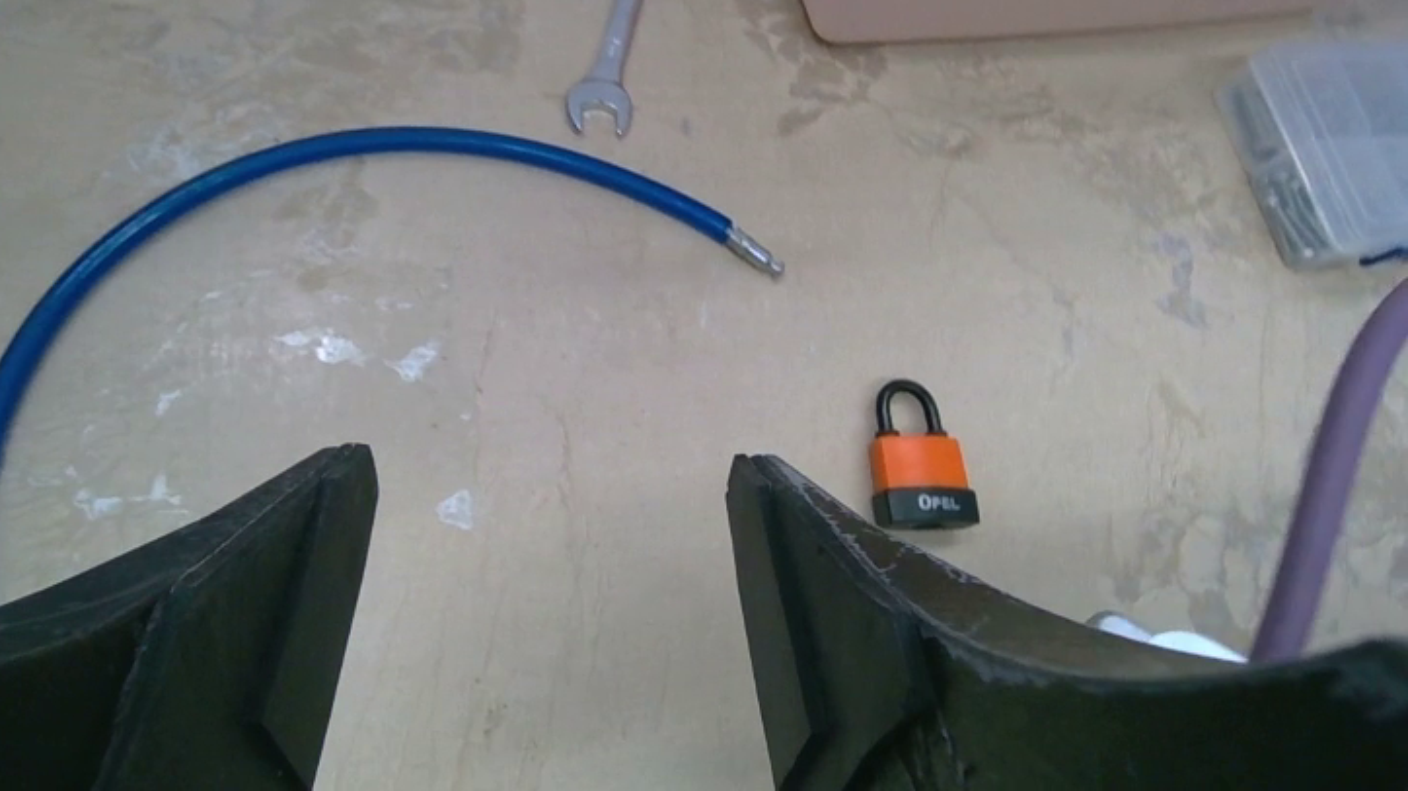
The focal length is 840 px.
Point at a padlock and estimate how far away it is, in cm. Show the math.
Pixel: (924, 499)
Edges: (871, 457), (960, 453)
Size in pixels = √((960 − 871)² + (457 − 453)²) = 89 px
Physical size ≈ 4.2 cm
Distance = focal length × physical size / size in pixels = 840 × 4.2 / 89 = 39.6 cm
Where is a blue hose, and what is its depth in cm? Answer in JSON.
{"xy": [332, 147], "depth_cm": 40.6}
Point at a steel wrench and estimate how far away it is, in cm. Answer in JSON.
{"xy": [596, 94], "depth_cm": 44.2}
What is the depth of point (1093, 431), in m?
0.433
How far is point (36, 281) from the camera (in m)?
0.366
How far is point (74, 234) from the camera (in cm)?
37.5
